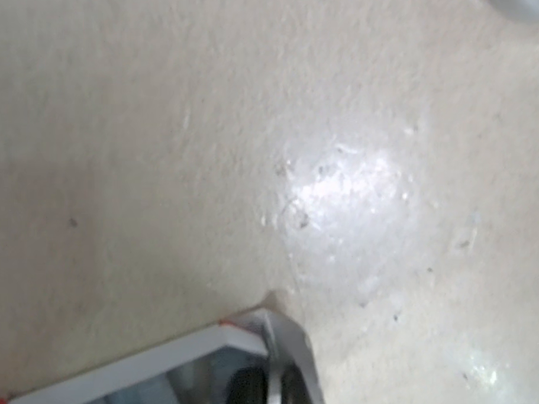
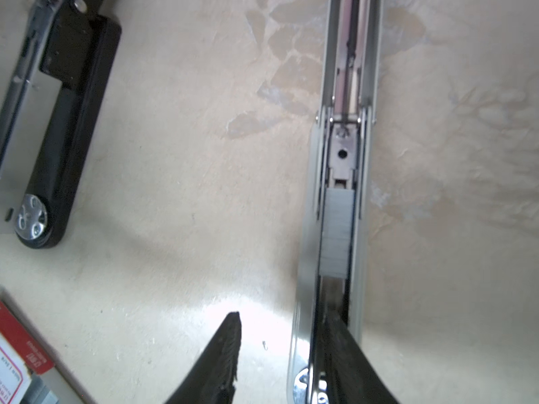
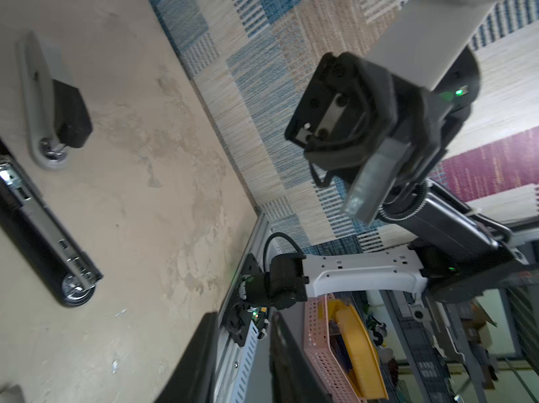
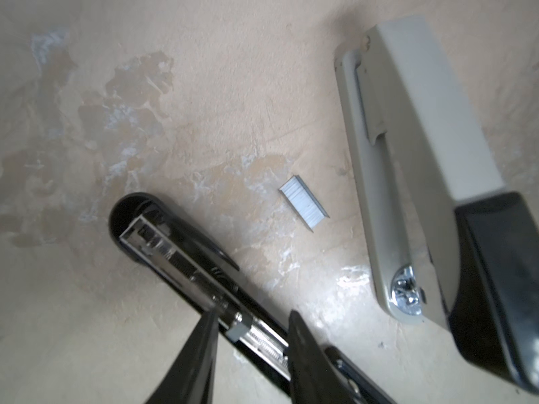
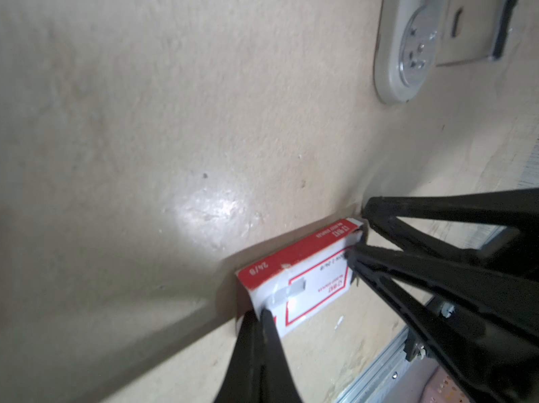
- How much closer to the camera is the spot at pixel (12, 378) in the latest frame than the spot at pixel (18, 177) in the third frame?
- 12.4 cm
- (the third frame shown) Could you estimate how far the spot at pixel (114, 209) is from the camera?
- 28.5 cm
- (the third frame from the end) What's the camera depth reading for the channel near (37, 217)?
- 18.8 cm
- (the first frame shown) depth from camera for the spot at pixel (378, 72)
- 7.6 cm
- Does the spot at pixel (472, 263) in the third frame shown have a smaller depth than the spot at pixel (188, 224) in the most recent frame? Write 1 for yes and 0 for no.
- 0
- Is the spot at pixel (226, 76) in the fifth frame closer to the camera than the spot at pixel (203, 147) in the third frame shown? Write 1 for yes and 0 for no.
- 1
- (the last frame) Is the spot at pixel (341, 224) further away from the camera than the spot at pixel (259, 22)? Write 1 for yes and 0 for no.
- 1
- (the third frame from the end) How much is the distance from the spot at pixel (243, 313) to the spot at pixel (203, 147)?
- 36.9 cm
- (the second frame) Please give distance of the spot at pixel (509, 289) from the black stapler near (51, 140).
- 27.0 cm
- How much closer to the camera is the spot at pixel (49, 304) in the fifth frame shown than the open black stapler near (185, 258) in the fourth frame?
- 5.3 cm
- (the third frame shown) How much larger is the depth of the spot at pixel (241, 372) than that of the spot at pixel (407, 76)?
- 25.9 cm
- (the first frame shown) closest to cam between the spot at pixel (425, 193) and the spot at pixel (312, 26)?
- the spot at pixel (312, 26)
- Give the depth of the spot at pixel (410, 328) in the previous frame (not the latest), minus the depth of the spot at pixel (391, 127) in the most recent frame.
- 2.6 cm
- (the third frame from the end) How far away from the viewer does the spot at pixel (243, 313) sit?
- 46.4 cm
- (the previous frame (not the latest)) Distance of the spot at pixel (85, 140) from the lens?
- 11.4 cm
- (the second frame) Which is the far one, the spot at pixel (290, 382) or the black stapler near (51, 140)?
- the black stapler near (51, 140)
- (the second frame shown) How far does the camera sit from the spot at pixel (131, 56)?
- 15.4 cm
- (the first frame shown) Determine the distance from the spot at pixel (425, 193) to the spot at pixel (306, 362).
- 4.7 cm
